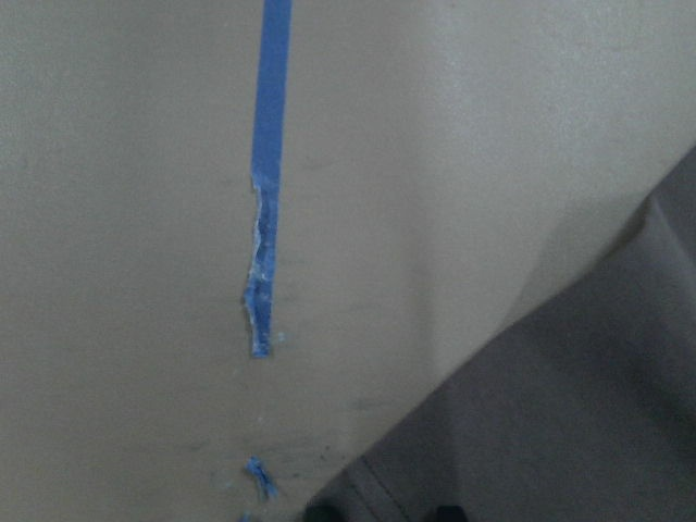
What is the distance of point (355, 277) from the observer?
0.543 feet

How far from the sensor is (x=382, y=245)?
0.550 feet

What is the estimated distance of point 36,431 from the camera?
155mm

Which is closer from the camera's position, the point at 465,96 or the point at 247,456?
the point at 247,456

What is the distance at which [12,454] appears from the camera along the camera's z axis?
0.15 m

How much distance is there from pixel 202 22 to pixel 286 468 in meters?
0.15

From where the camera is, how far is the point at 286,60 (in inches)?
6.97

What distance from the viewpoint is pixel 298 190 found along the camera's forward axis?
17.0 centimetres

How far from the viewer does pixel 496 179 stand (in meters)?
0.17

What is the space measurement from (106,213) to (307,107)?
0.08m

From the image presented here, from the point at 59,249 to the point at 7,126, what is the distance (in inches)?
1.87

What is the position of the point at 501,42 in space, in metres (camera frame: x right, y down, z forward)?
(0.055, -0.079, 0.180)

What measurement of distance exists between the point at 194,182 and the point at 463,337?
0.337 ft

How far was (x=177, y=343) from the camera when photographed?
16.1cm

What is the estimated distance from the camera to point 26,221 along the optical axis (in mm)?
166

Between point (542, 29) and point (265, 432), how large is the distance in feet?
0.55

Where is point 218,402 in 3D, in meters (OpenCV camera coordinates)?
(-0.041, 0.043, 0.158)

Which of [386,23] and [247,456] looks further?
[386,23]

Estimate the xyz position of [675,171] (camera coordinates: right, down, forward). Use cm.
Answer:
(11.3, -3.2, 17.4)

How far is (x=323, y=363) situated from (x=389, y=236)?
4.7 centimetres
